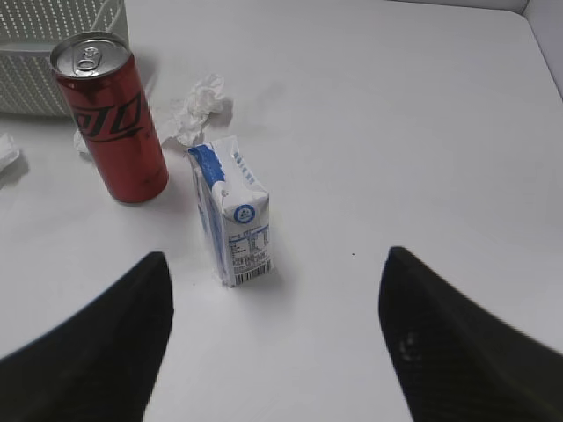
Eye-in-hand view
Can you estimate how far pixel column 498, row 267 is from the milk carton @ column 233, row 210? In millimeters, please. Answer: Approximately 236 mm
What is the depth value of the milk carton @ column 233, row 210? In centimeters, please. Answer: Approximately 27.3 cm
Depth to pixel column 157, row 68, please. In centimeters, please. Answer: Approximately 52.8 cm
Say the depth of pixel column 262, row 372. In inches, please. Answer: Approximately 12.0 in
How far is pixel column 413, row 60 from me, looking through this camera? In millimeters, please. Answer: Approximately 549 mm
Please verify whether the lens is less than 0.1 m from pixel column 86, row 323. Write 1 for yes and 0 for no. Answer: 1
